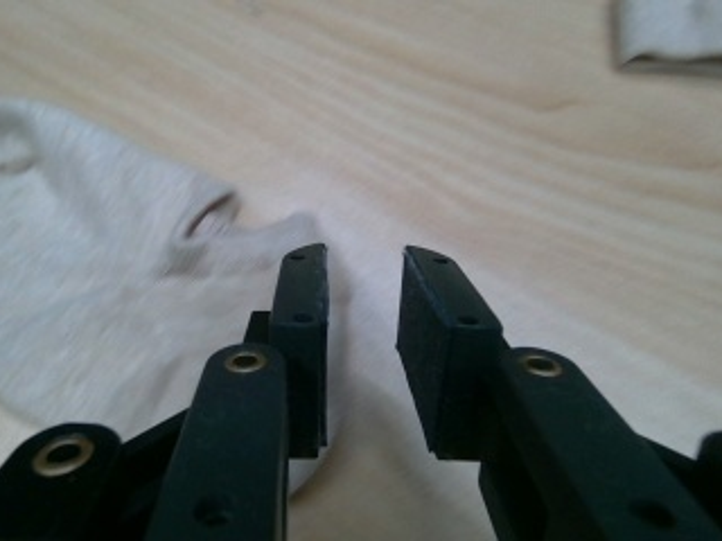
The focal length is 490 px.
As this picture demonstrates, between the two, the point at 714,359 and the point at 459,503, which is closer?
the point at 459,503

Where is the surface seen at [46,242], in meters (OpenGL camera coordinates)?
(-0.094, 0.008, -0.140)

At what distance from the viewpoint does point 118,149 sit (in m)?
0.150

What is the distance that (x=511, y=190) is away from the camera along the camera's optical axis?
161mm

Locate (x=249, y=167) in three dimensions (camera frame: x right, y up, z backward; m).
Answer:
(-0.038, 0.035, -0.164)

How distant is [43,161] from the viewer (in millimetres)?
152

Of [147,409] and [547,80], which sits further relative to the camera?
[547,80]

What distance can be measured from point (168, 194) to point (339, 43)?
0.332 feet

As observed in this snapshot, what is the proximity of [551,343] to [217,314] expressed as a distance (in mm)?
88

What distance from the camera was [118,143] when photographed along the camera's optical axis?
15.2cm

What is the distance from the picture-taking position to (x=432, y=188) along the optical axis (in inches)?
6.33

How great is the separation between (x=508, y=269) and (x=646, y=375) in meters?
0.043

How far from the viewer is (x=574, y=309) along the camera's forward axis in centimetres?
13.9

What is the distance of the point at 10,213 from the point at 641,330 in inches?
7.49

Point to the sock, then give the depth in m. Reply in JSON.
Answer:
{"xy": [39, 246], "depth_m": 0.139}

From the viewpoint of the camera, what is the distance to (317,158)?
167 mm

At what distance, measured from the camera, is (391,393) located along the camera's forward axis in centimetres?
12.5

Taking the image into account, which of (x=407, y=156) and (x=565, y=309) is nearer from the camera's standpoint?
(x=565, y=309)
